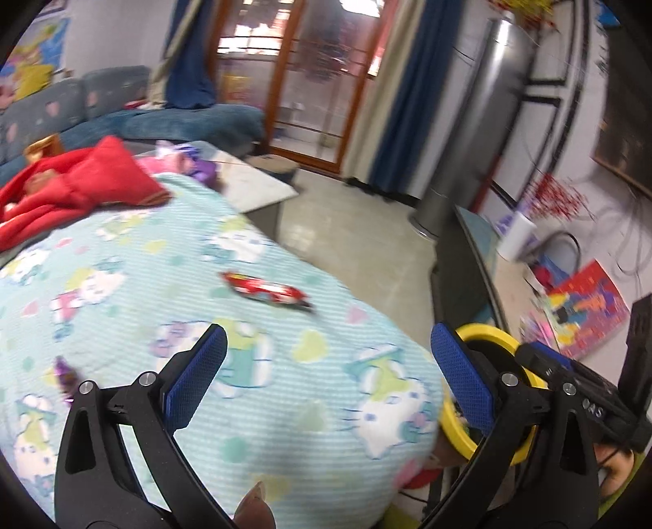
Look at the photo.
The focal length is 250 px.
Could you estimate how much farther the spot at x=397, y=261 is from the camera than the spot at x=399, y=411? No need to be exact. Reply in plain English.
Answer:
Behind the spot at x=399, y=411, at a greater camera distance, sits the spot at x=397, y=261, by 1.2 meters.
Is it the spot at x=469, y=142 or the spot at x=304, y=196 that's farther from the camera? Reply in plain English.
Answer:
Between the spot at x=469, y=142 and the spot at x=304, y=196, the greater distance from the camera belongs to the spot at x=304, y=196.
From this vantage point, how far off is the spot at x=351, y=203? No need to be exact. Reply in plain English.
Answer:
Along the camera's viewing axis, the spot at x=351, y=203 is 1.8 meters out.
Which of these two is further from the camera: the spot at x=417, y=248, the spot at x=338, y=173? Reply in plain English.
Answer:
Between the spot at x=417, y=248 and the spot at x=338, y=173, the greater distance from the camera belongs to the spot at x=338, y=173.
